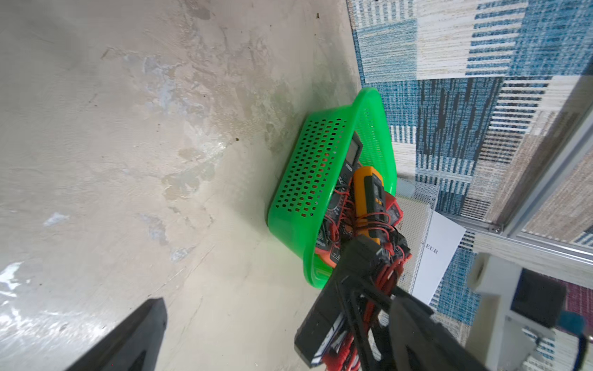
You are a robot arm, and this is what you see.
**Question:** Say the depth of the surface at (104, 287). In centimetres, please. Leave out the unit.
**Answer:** 18.1

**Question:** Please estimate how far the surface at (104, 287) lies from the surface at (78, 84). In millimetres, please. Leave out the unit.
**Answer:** 145

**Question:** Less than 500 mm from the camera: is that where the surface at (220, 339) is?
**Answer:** yes

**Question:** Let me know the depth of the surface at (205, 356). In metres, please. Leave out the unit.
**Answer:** 0.297

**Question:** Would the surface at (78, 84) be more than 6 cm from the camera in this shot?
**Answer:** yes

